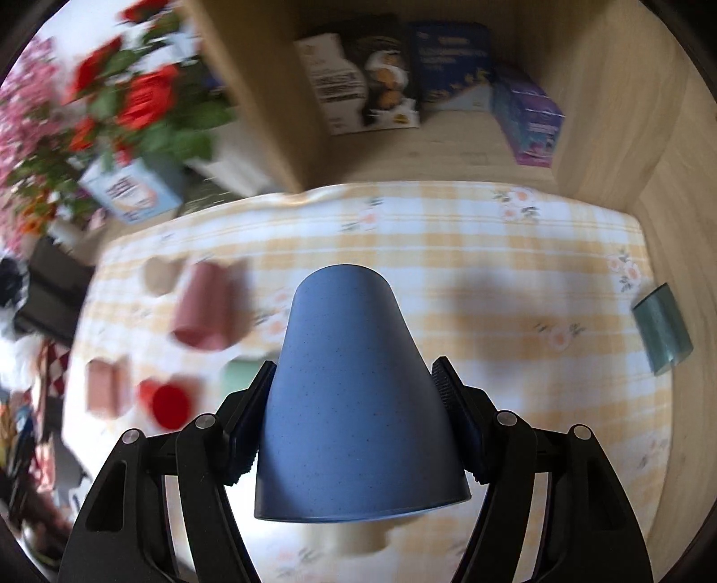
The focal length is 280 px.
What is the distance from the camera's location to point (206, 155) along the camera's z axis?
9.77 inches

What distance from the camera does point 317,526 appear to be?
0.718ft

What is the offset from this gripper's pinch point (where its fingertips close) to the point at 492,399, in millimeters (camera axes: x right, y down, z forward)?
(136, 64, 108)

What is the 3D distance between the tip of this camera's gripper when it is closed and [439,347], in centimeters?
16.8

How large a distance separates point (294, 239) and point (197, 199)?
359 mm

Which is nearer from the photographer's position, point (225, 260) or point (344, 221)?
point (344, 221)

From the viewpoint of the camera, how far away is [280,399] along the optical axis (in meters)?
0.09

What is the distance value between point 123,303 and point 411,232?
1.886ft

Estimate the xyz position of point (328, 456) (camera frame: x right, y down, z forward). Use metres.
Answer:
(-0.007, 0.042, 0.064)

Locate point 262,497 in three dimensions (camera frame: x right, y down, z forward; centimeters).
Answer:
(-2.6, 5.8, 6.2)

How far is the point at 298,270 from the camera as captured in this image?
353 millimetres

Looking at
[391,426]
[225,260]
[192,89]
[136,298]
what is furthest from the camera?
[136,298]

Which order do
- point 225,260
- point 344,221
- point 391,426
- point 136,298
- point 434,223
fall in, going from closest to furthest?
1. point 391,426
2. point 434,223
3. point 344,221
4. point 225,260
5. point 136,298

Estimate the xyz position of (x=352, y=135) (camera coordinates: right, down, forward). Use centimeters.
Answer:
(-0.4, -32.7, 49.0)

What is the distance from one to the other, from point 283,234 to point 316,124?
22.1 cm

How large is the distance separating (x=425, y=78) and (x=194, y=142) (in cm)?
44.4

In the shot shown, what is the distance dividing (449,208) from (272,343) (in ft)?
0.92

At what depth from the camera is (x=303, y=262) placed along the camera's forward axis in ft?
1.17

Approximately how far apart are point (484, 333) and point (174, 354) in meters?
0.42

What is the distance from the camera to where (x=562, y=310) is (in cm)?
25.1

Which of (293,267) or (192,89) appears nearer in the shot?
(192,89)

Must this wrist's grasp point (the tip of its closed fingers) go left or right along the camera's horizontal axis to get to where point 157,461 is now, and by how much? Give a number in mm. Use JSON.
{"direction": "left", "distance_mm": 61}

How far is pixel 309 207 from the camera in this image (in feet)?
1.24

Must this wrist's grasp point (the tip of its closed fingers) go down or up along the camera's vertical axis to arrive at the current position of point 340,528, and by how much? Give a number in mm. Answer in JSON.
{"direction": "down", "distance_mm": 202}

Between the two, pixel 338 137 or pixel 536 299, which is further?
pixel 338 137

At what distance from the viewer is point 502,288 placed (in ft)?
0.92

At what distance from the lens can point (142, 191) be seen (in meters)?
0.49
